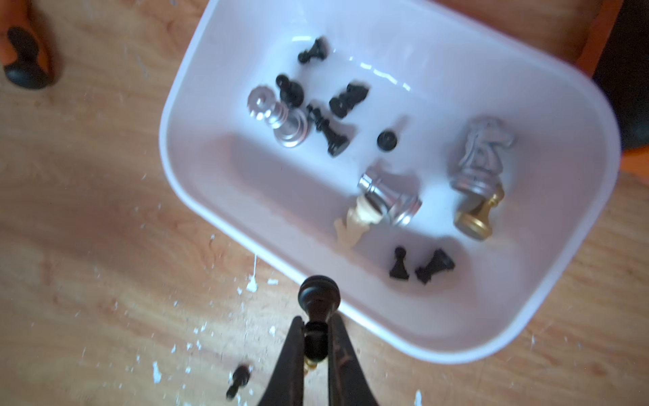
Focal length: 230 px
What's the camera depth reading for pixel <360, 19>?
approx. 15.9 centimetres

What depth does the camera see pixel <138, 339> at?
approx. 24.1 centimetres

How far is pixel <518, 286> from pixel <69, 171>?
approx. 41.6 centimetres

Tell me the depth offset from pixel <518, 286> to pixel <77, 228>.
approx. 12.3 centimetres

In this picture, how far from the camera is pixel <146, 172>?
approx. 23.6 centimetres

depth of pixel <69, 171>
approx. 25.3 centimetres

Quick sanity check: pixel <493, 60> more than 7.3 centimetres out from the camera?
yep

